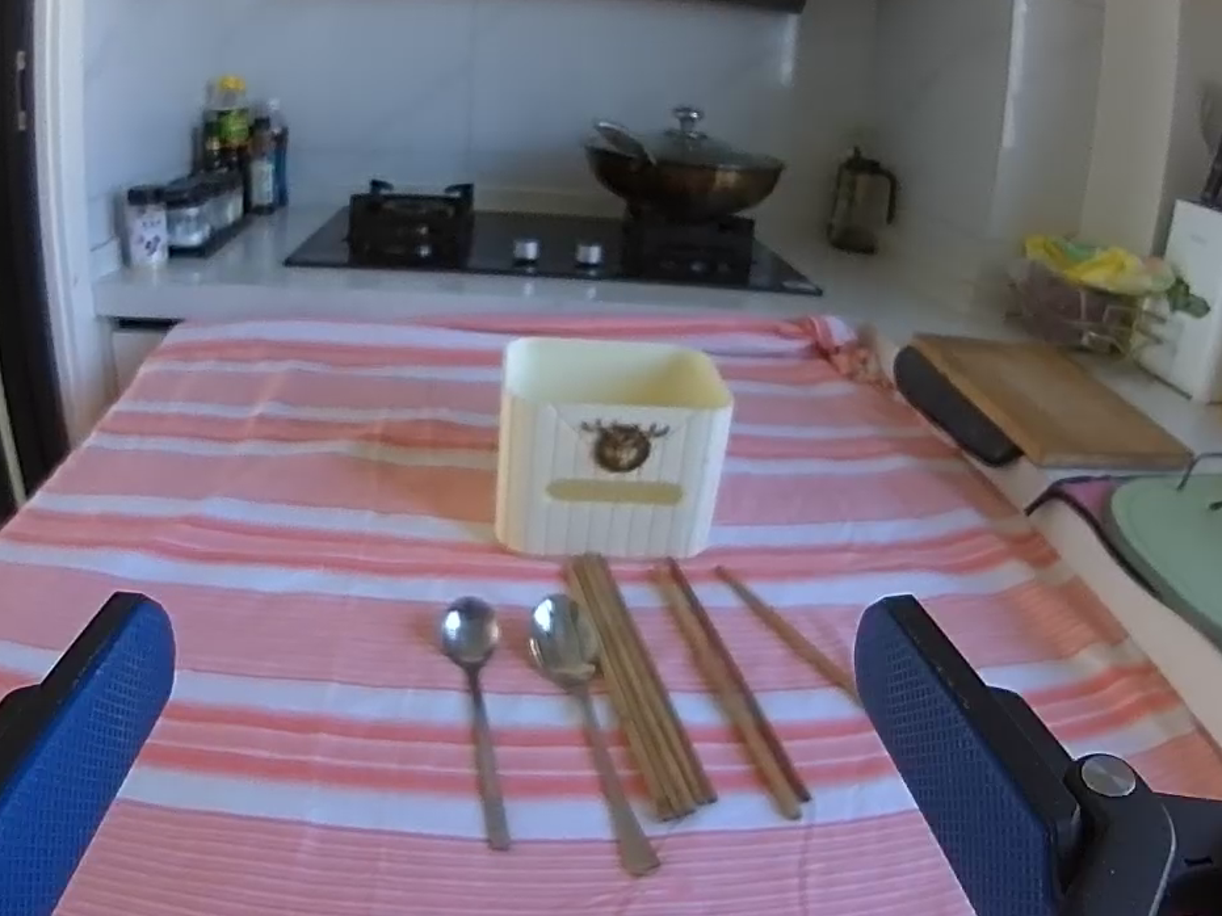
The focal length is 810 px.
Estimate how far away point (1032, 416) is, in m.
0.663
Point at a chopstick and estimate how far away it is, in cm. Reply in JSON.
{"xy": [784, 629], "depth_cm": 49.9}
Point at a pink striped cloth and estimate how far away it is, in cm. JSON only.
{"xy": [289, 902], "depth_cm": 29.6}
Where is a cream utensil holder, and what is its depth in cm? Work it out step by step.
Pixel: (609, 433)
Endpoints: (498, 443), (724, 456)
Apparent size = sqrt((724 - 498)^2 + (456 - 443)^2) = 226 px
True size ≈ 15.7 cm
Distance from the camera = focal length * true size / apparent size = 810 * 15.7 / 226 = 56.3 cm
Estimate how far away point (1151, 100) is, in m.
0.833
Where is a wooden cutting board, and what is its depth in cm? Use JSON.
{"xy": [1061, 416], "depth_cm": 66.1}
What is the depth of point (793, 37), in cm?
139.6
